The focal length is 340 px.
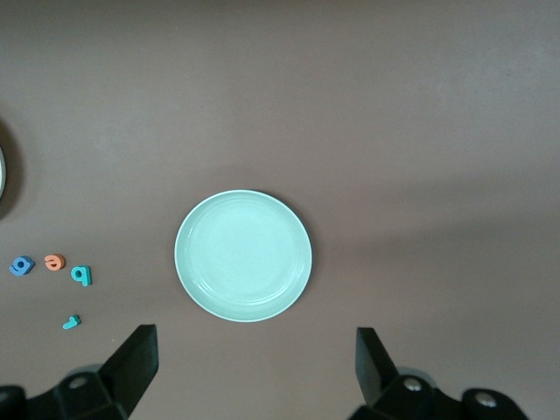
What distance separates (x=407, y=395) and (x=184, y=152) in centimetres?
45.1

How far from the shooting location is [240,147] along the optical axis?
48.3 cm

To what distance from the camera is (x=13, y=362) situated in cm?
56.8

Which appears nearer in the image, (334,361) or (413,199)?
(413,199)

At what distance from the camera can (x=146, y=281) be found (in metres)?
0.53

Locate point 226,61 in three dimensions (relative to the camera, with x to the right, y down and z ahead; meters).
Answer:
(-0.077, -0.205, 0.463)

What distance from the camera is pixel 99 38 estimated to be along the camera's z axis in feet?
1.52

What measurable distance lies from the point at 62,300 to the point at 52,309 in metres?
0.02

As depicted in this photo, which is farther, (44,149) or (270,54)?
(44,149)

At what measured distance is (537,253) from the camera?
490mm

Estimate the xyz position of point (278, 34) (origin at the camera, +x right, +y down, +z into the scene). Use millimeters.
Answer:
(-5, -238, 453)

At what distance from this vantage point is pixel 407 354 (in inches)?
20.84

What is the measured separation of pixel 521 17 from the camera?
43.6cm

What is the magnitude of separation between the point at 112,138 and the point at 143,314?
27.7 centimetres

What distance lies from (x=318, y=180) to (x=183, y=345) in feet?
1.12

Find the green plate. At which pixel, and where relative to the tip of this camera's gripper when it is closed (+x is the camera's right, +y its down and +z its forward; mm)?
(243,255), offset (-47, 7, 344)

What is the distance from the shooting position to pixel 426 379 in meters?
0.54

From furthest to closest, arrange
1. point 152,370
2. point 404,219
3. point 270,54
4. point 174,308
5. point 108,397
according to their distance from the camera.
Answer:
point 174,308
point 404,219
point 270,54
point 152,370
point 108,397
